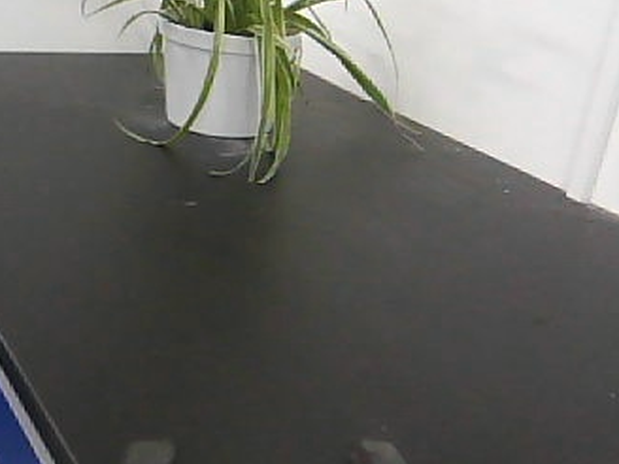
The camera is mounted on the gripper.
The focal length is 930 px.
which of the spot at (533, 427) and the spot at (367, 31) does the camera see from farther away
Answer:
Looks like the spot at (367, 31).
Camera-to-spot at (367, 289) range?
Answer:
Estimated at 831 mm.
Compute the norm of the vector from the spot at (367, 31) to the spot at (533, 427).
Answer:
About 955 mm, straight-line.
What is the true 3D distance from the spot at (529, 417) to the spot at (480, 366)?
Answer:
Roughly 68 mm in a straight line.
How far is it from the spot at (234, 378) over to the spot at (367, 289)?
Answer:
About 209 mm, straight-line.
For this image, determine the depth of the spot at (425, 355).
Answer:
I'd estimate 732 mm.
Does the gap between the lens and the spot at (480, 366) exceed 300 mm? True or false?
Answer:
True.
